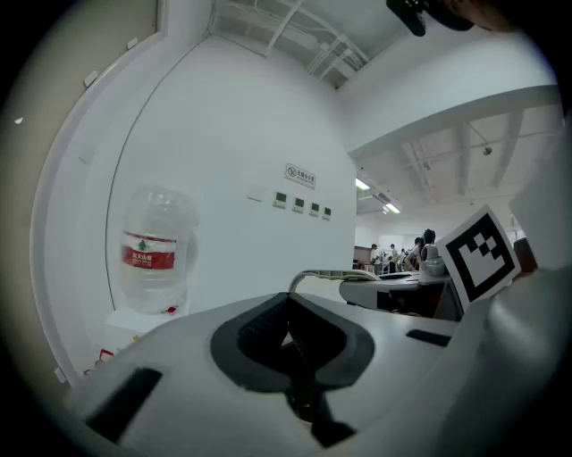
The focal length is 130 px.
What is the depth value of the point at (298, 241), in cm?
87.3 cm
Please tell me the depth of the point at (397, 165) as seen from the camera. [cm]
280.6 cm
Tell which is farther away: the point at (206, 147) or the point at (167, 162).
the point at (206, 147)
